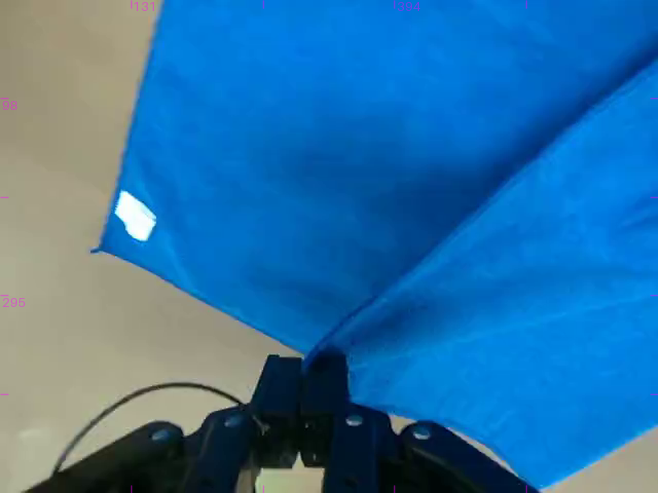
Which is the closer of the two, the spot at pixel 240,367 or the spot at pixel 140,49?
spot at pixel 140,49
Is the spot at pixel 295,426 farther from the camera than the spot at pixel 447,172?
no
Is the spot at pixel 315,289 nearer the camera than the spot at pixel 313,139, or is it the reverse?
spot at pixel 313,139
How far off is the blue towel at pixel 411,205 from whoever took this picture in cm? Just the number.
25.5
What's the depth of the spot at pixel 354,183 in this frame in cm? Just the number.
25.5
